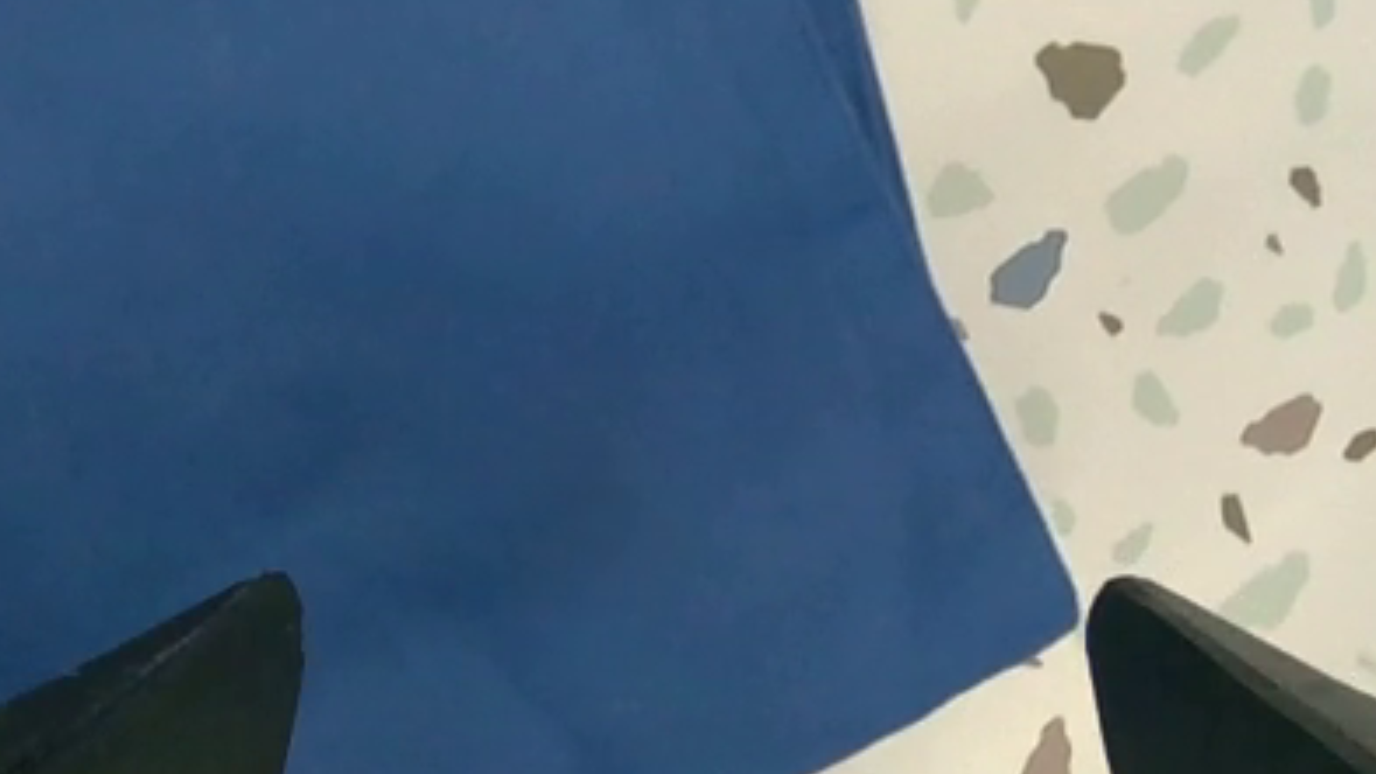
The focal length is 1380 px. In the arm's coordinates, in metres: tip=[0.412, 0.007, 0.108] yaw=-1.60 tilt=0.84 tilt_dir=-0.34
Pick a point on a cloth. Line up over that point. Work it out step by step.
Cloth: at (215, 92)
Where the gripper would land: (537, 518)
Gap right in the picture: about -0.049 m
Gap up in the picture: about 0.067 m
Picture right, in the arm's axes = (cos(yaw), sin(yaw)) = (cos(-1.60), sin(-1.60)) = (-0.029, -1.000)
Picture up, in the arm's axes = (-sin(yaw), cos(yaw)) = (1.000, -0.029)
Move = gap right * picture right + gap up * picture up = -0.049 * (-0.029, -1.000) + 0.067 * (1.000, -0.029) = (0.068, 0.047) m
New position = tip + move = (0.412, 0.007) + (0.068, 0.047) = (0.480, 0.054) m
Length of the move = sqrt(0.068^2 + 0.047^2) = 0.083 m
Lined up to begin with (within 0.02 m)? 0.083 >= 0.02, so no
